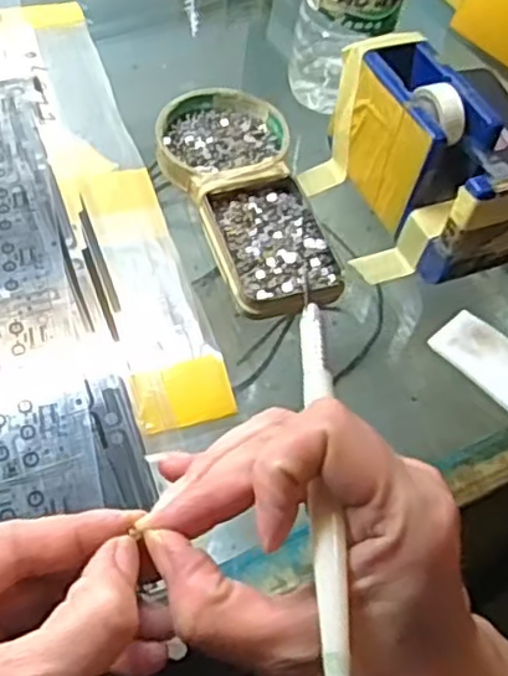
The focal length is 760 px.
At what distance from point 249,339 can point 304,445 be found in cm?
39.8

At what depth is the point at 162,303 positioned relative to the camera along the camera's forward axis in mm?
401

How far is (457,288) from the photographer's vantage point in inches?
27.65

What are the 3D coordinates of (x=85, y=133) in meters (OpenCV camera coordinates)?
(-0.109, -0.133, 0.470)

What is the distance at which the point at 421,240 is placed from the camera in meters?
0.431

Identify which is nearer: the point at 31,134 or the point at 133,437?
the point at 133,437

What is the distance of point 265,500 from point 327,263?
229 mm

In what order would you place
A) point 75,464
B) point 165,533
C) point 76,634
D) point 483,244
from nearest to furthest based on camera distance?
point 76,634 → point 165,533 → point 75,464 → point 483,244

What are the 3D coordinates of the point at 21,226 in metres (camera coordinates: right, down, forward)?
(-0.133, -0.064, 0.417)

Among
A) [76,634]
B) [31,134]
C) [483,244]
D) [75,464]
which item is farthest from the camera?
[31,134]

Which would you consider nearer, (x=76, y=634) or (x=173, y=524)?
(x=76, y=634)

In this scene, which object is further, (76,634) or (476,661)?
(476,661)

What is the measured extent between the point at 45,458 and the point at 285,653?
0.535 feet

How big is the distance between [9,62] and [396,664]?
0.446 meters

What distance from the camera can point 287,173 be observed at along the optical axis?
1.495 feet

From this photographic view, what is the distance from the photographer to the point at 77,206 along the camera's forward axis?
43.2cm

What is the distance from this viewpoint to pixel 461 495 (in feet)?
1.257

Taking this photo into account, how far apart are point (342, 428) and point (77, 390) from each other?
0.600 feet

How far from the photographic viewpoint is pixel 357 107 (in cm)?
44.8

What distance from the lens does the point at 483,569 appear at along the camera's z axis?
1.263 m

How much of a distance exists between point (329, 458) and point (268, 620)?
49 millimetres

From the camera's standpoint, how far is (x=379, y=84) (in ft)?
1.394

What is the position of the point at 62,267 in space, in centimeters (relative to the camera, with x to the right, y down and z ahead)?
(-10.5, -3.9, 40.4)
